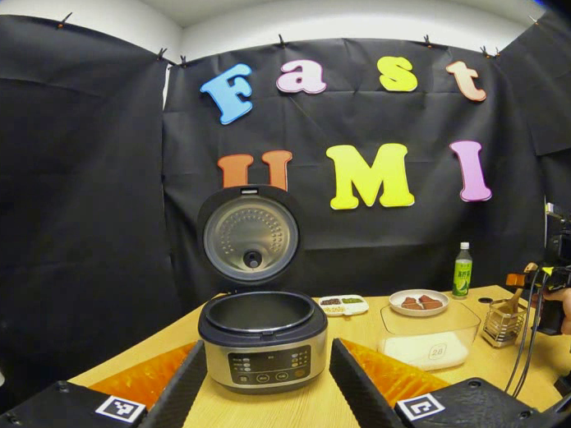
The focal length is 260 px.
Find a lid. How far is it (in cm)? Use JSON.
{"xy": [249, 235], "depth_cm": 50.4}
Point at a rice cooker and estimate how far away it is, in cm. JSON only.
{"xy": [260, 342], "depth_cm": 34.2}
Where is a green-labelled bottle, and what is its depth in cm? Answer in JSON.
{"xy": [461, 276], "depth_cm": 69.1}
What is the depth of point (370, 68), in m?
0.932
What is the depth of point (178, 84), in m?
1.124
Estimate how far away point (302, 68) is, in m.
1.015
